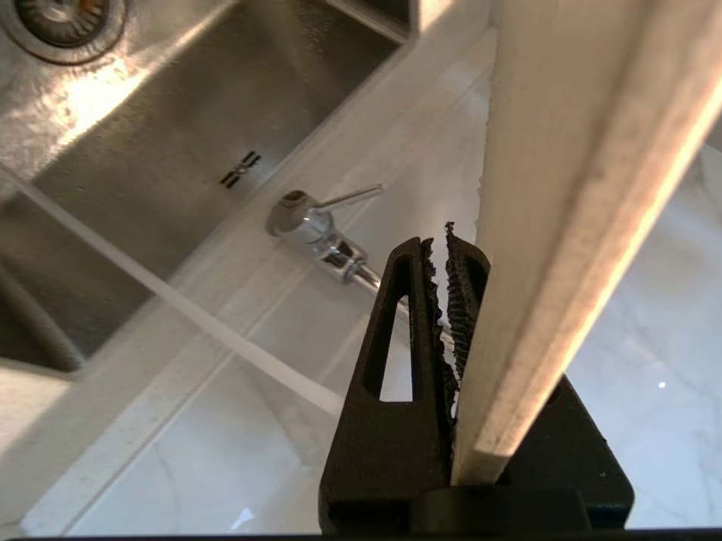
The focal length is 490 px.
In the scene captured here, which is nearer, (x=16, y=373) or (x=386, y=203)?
(x=16, y=373)

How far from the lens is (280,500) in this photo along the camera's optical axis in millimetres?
525

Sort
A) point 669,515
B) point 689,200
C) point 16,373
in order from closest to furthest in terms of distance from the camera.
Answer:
point 16,373, point 669,515, point 689,200

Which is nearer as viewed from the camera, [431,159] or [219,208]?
[219,208]

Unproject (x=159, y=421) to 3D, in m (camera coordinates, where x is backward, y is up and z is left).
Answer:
(-0.560, -0.170, 0.225)

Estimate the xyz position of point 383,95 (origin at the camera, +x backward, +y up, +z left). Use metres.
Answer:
(-0.598, 0.215, -0.028)

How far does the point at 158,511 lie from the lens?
1.737 feet

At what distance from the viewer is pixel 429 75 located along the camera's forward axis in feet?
2.17

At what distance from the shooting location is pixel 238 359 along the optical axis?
58.4 cm

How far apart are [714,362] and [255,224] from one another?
1.828ft

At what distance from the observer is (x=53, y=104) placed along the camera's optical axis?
505 millimetres

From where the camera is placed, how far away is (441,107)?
68.5 cm

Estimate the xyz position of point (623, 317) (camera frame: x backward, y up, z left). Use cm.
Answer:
(-57.6, -5.8, -32.2)

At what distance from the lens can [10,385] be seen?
0.41 m

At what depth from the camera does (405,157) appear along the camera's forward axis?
25.96 inches

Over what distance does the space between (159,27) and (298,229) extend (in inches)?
11.04

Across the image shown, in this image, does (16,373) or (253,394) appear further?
(253,394)

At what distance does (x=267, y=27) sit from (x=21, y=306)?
403 mm

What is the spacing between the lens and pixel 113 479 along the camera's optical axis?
0.54 metres

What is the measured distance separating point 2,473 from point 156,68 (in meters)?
0.44

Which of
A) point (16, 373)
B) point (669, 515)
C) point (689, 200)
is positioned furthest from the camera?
point (689, 200)

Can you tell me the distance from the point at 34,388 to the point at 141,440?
15.7cm

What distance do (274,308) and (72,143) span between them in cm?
28.0
